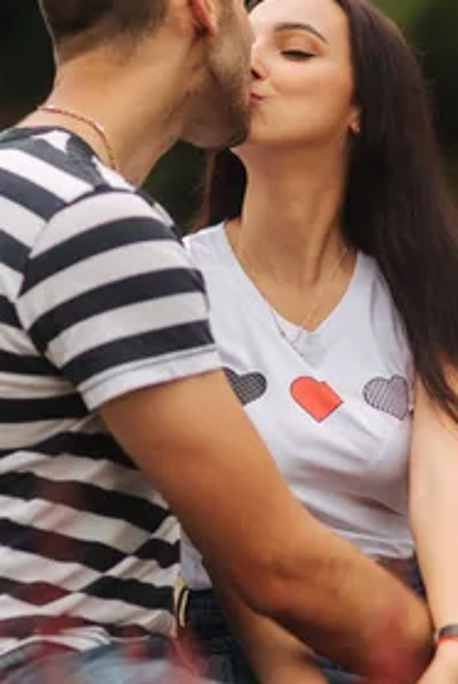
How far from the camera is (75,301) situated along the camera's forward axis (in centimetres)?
545

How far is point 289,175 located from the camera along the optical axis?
7368 mm

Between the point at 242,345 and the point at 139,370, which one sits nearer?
the point at 139,370

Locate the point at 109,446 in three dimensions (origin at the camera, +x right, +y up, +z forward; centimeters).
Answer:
(-14, -13, 563)

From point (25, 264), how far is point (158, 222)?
172mm

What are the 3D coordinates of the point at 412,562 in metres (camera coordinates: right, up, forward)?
(0.28, -0.33, 7.10)

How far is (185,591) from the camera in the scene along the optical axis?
693cm

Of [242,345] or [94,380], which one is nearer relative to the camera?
[94,380]

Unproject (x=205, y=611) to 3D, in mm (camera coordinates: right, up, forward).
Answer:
(-34, -396, 6892)

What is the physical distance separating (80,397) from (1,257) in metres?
0.20

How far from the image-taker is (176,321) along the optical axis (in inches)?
215

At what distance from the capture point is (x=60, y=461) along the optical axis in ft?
18.3

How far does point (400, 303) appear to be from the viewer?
7308mm

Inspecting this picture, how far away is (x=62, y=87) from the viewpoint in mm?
6075

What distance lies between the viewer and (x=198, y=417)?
546cm

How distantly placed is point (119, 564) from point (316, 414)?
142 cm

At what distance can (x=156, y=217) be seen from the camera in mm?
5567

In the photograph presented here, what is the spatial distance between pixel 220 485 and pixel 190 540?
0.79 meters

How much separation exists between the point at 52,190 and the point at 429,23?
171 ft

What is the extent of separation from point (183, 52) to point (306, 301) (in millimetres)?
1300

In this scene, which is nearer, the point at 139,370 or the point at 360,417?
the point at 139,370
